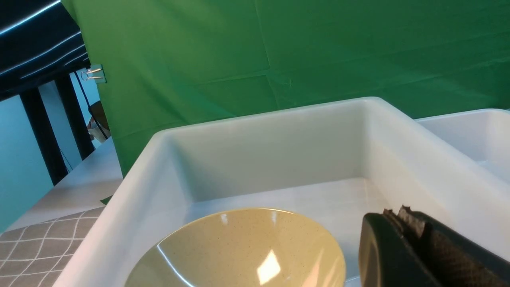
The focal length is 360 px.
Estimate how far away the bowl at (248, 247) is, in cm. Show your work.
Real span: about 21.3 cm
Opposite edges: (152, 247), (339, 247)
Span in pixels = 339 - 152 = 187 px
Distance = focal length * real span / span in pixels = 360 * 21.3 / 187 = 41.0 cm
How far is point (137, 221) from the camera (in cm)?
43.9
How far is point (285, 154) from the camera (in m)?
0.671
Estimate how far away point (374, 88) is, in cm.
66.8
